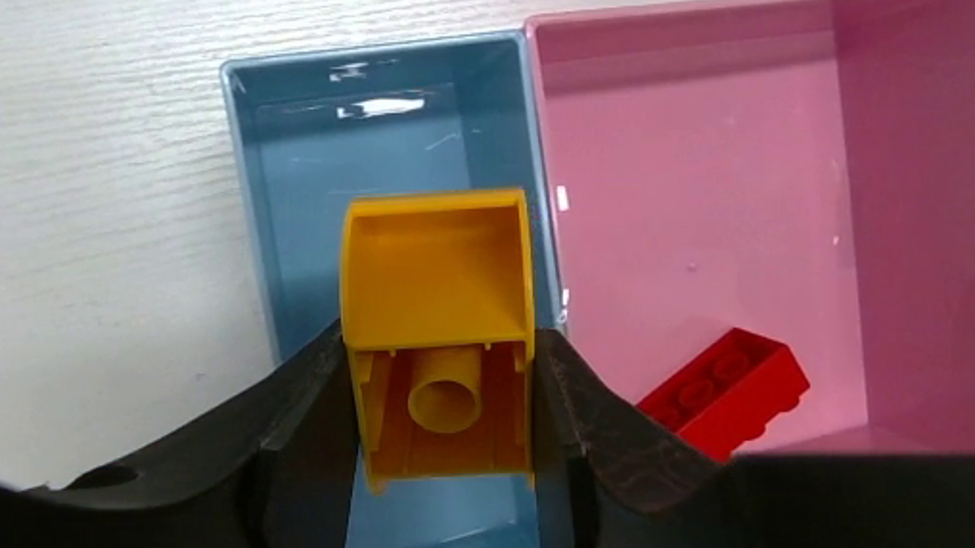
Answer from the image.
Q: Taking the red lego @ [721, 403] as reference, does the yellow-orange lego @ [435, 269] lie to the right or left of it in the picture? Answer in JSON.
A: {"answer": "left"}
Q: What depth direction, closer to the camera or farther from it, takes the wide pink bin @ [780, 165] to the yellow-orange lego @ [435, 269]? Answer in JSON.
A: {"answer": "closer"}
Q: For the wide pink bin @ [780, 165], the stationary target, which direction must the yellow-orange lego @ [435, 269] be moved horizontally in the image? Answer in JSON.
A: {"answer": "right"}
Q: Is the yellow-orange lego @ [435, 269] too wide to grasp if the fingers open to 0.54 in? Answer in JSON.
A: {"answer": true}
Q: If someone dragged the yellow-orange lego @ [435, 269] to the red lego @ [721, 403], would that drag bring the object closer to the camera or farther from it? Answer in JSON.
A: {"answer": "farther"}
